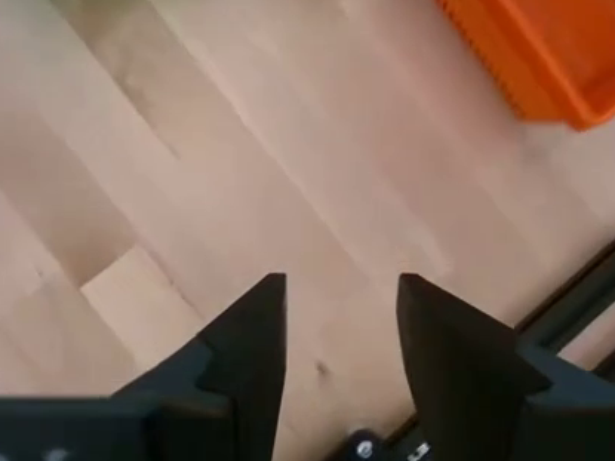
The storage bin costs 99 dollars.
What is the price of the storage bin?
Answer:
99 dollars
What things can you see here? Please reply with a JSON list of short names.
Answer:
["wooden surface", "orange plastic container", "black gripper jaws", "dark bar-like object"]
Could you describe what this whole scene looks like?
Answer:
The view looks down on a pale wooden surface made of joined strips that run diagonally. Part of a bright plastic container in orange shows at the top right, and the dark jaws of a gripper reach in from the bottom. A dark bar-like object with some shiny metal bits lies towards the lower right.
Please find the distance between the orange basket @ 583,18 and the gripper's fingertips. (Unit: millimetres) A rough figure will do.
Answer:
About 303 mm.
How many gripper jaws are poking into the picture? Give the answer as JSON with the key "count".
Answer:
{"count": 2}
